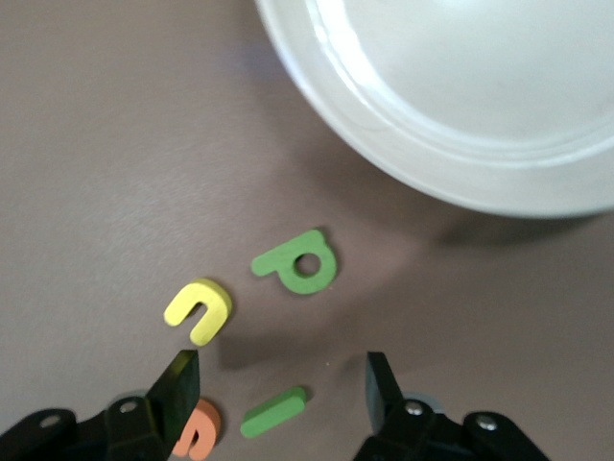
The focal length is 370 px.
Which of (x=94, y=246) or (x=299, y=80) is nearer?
(x=299, y=80)

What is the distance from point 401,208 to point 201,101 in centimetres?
9.3

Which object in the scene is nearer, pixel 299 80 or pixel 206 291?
pixel 299 80

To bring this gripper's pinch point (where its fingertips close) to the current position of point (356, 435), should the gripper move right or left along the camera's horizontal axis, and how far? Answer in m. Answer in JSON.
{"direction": "right", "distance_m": 0.032}

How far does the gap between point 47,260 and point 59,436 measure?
3.66 inches

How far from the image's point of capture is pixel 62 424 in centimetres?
10.3

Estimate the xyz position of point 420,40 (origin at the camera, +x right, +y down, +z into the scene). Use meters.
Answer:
(0.042, -0.073, 0.140)

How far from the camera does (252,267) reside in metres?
0.15

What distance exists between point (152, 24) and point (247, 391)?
16.2 centimetres

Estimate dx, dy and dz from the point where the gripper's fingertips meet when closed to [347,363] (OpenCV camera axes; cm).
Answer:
(2.8, -0.1, 0.1)

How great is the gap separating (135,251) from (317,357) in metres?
0.09

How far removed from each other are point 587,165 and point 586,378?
93 millimetres

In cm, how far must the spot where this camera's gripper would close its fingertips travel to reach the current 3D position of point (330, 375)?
2.1

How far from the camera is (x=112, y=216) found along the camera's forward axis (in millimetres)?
160

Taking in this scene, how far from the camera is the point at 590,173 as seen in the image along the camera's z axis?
134 mm

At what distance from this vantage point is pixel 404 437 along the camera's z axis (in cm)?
9.7

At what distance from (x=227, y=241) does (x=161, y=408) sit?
0.07 meters

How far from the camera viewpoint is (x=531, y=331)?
15.9cm

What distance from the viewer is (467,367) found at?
162 mm

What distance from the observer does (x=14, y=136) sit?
15.8 cm

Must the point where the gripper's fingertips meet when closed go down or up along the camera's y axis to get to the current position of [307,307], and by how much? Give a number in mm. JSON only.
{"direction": "up", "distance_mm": 27}

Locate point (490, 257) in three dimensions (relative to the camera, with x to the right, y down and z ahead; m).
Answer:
(0.076, 0.011, 0.155)

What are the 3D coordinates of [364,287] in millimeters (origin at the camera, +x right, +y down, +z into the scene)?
(23, 24, 159)

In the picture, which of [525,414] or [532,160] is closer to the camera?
[532,160]

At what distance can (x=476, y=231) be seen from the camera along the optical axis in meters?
0.15
